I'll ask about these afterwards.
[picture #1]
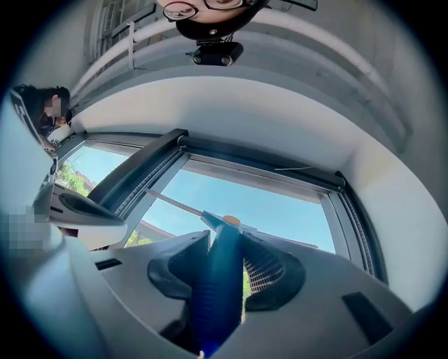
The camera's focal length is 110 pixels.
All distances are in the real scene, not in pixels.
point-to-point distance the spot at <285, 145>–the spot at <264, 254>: 18.9 in
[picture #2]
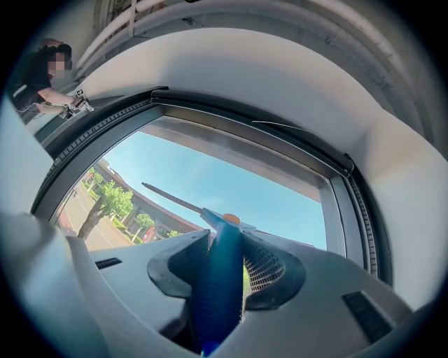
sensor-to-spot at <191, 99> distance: 11.2 in
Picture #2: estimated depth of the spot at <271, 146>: 13.4 in
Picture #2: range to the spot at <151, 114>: 12.8 in
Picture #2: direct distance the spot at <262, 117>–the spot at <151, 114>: 16.2 in
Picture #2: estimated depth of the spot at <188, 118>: 14.5 in
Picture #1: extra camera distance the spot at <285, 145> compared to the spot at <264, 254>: 14.1 in
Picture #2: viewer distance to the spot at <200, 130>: 15.8 in
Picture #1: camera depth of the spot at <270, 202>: 18.9 in
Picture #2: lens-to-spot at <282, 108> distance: 12.1 in
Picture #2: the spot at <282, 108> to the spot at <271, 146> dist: 5.7 in
